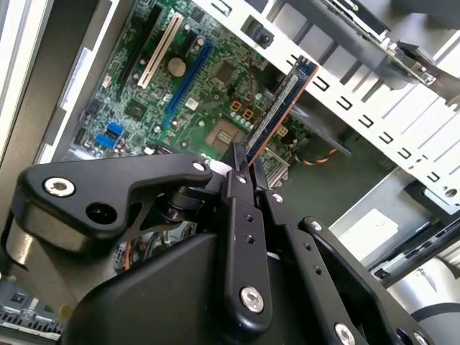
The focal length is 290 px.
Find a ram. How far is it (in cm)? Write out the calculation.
Position in the image: (277, 111)
Edges: (246, 156), (309, 61)
Apparent size = sqrt((309 - 246)^2 + (156 - 61)^2) = 114 px
Physical size: about 5.3 cm
Distance from the camera = focal length * physical size / apparent size = 290 * 5.3 / 114 = 13.5 cm
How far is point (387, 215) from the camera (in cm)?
26.1
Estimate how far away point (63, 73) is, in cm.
17.6
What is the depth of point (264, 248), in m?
0.082
